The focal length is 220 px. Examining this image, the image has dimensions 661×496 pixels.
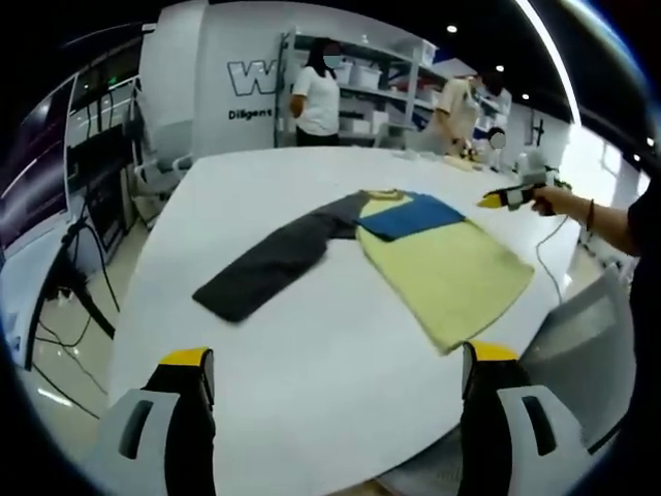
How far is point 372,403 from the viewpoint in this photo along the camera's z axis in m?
0.168

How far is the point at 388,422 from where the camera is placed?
151 mm

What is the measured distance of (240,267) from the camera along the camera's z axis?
0.302 metres

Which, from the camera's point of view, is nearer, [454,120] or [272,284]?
[272,284]

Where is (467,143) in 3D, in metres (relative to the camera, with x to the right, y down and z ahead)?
(1.041, -0.822, 1.359)

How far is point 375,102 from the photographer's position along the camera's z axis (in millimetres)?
2617

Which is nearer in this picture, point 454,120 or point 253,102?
point 454,120

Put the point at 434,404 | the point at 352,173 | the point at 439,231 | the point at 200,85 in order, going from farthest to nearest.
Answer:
the point at 200,85 > the point at 352,173 > the point at 439,231 > the point at 434,404

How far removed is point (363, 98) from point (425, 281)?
10.063 ft

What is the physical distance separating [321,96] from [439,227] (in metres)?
1.429

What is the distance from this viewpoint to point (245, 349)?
0.202 m

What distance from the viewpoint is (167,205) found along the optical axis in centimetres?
46.1

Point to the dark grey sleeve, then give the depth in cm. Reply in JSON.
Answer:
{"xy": [275, 265], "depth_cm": 31.0}

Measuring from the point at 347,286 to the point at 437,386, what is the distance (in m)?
0.174

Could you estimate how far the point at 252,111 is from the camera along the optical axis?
2088mm

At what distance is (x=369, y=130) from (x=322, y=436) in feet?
8.921

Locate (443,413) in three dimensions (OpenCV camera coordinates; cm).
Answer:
(10.8, 16.6, 15.2)

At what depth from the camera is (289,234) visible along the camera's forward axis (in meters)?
0.369
